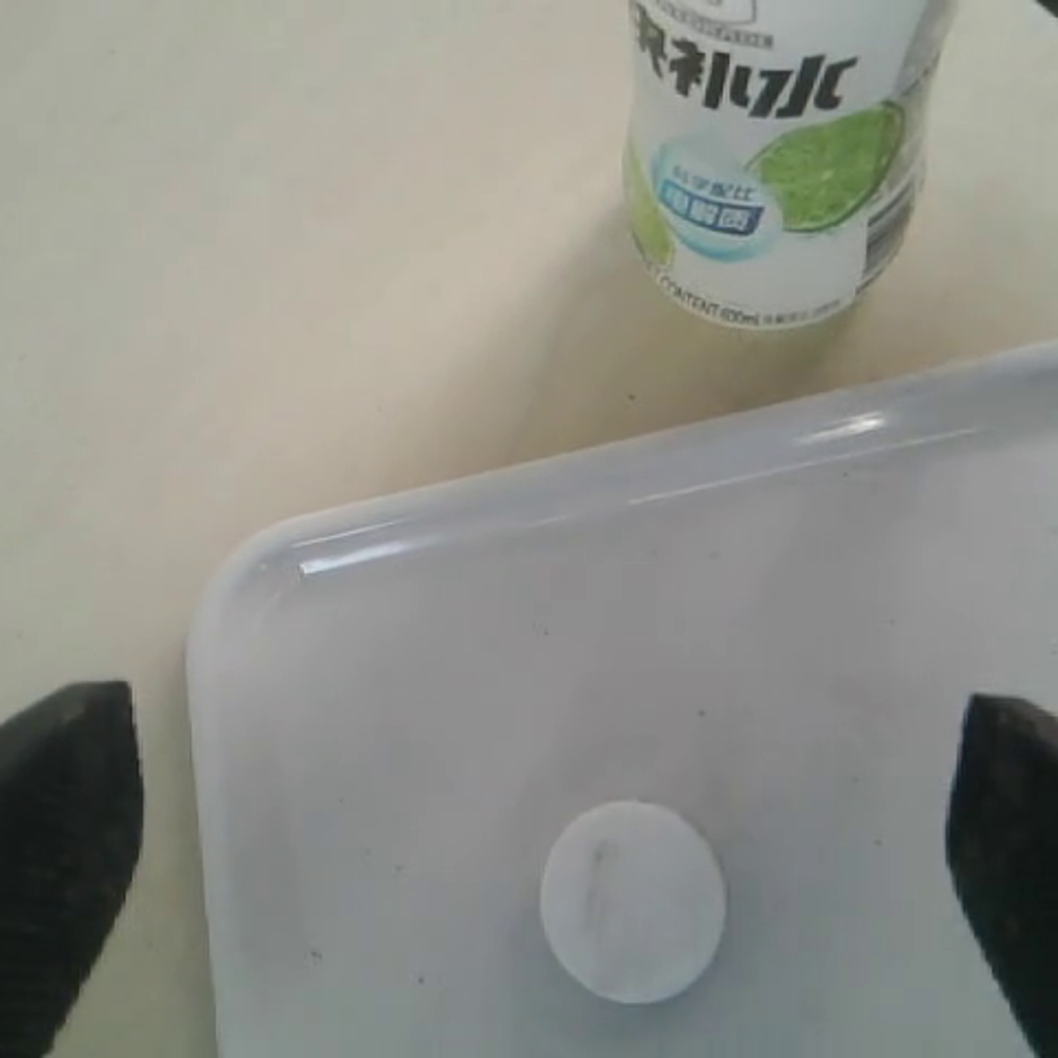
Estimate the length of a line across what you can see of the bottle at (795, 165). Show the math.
Real span ≈ 5.9 cm
Opposite edges: (624, 165), (922, 165)
Apparent span = 922 − 624 = 298 px
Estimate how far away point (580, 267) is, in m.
0.29
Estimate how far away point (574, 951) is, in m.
0.24
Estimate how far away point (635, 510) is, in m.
0.27
